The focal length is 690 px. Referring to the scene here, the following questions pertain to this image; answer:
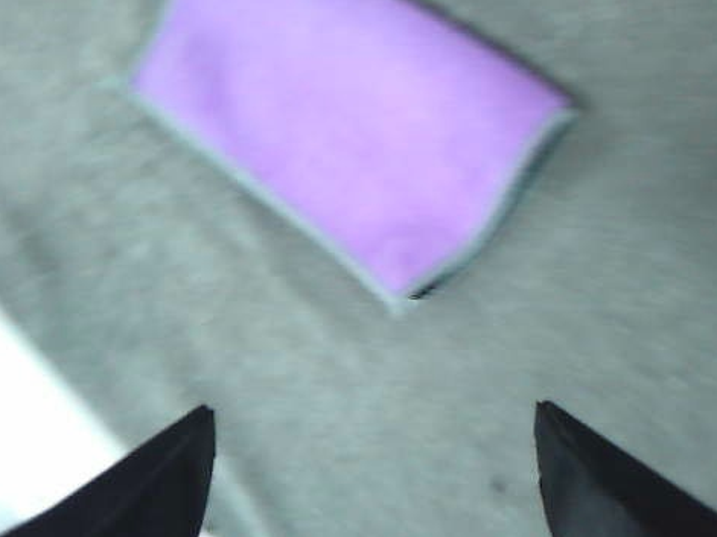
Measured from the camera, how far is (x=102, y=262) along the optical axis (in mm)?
416

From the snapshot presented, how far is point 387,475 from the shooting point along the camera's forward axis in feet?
1.090

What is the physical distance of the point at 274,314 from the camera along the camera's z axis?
1.194 feet

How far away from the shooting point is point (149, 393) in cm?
39.5

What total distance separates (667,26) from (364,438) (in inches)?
9.07

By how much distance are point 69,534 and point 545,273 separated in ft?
0.836

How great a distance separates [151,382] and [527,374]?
0.213 metres

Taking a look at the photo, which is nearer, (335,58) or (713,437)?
(713,437)

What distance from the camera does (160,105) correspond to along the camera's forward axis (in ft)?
1.263

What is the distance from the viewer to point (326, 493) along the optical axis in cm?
34.5

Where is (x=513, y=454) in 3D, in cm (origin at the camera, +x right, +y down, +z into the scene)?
(6.9, 8.3, 30.7)

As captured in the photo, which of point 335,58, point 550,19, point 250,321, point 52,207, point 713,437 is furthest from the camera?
point 52,207

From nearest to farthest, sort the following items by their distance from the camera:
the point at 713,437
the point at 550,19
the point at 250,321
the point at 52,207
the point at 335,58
the point at 713,437
the point at 550,19
the point at 335,58
the point at 250,321
the point at 52,207

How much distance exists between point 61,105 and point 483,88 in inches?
10.83

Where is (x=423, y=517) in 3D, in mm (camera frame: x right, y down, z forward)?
(31, 117, 324)

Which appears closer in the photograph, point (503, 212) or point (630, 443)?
point (630, 443)

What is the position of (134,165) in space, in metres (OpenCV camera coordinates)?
(-0.132, -0.061, 0.409)

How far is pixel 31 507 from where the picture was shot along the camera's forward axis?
430mm

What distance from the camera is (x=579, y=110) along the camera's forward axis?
304 millimetres

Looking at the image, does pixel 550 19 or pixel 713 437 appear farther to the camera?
pixel 550 19

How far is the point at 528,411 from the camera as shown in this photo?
0.305 m

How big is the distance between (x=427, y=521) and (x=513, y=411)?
0.067 metres

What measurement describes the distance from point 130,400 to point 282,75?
0.204 meters
